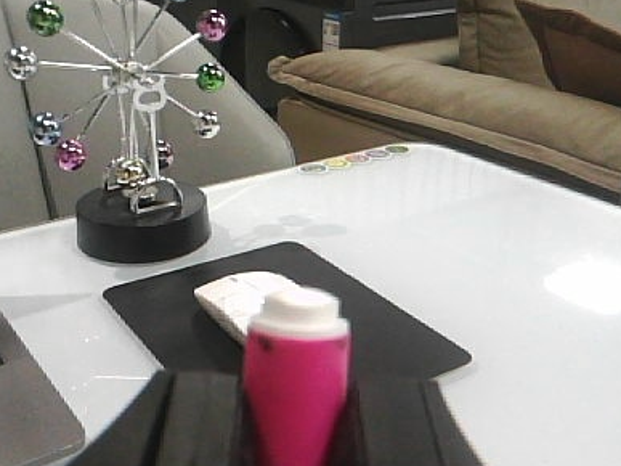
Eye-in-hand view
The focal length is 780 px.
> Less than 76 cm between the lens and the spot at <315, 68>?
A. Yes
B. No
B
> How much distance separates the camera from the spot at <198, 233>?
A. 34.2 cm
B. 10.4 cm
C. 18.9 cm
D. 62.0 cm
D
> Along the viewing direction, how far away is the spot at <458, 7>?
A. 46.1 cm
B. 168.1 cm
C. 88.0 cm
B
> How far is it from the spot at <427, 259> over to the spot at <578, 455>?
A. 23.2 cm
B. 42.6 cm
A
> Please report the distance between the lens and the spot at <427, 259>.
A. 28.4 cm
B. 60.8 cm
B
